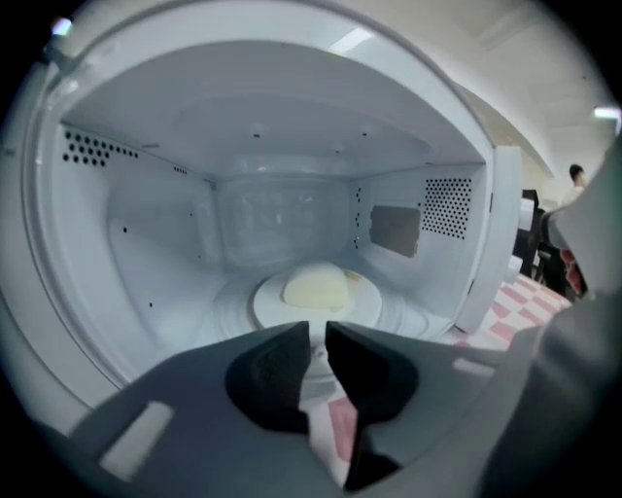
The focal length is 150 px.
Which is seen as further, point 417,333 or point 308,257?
point 308,257

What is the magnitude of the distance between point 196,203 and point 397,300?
1.052ft

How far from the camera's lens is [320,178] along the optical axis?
0.289 m

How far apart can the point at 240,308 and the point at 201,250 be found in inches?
4.82

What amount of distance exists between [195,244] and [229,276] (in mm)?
84

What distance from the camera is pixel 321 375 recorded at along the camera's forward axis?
9.3cm

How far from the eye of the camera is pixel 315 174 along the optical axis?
27.0 centimetres

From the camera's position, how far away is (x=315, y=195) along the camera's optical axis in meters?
0.300

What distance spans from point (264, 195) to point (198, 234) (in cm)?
13.8

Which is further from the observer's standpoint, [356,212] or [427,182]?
[356,212]

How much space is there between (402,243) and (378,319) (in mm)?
122

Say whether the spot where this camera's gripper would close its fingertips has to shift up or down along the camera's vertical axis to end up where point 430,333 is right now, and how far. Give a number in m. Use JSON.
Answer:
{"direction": "down", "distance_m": 0.040}

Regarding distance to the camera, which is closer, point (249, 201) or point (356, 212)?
point (249, 201)

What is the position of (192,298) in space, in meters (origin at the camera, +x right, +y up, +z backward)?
(-0.147, -0.060, -0.145)

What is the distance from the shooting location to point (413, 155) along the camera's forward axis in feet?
0.413

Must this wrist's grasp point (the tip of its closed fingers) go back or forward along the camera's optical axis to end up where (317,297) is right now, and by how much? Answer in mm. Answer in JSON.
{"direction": "forward", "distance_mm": 50}

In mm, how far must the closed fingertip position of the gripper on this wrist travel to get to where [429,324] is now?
130

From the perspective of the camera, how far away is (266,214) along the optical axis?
0.917 ft

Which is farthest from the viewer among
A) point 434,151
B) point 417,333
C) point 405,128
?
point 417,333

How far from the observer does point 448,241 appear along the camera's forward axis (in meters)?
0.135

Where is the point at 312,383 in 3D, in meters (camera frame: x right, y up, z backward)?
(0.000, -0.102, -0.088)

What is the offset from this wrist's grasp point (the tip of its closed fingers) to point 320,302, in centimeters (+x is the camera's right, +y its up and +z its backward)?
(0.0, -0.8, -4.9)

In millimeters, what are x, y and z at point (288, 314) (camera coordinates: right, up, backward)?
(-28, -74, -155)

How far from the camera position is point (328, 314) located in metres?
0.153

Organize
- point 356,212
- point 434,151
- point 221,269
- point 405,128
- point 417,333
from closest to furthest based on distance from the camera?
point 405,128
point 434,151
point 417,333
point 221,269
point 356,212

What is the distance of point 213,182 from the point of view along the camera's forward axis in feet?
0.710

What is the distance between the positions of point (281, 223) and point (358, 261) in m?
0.177
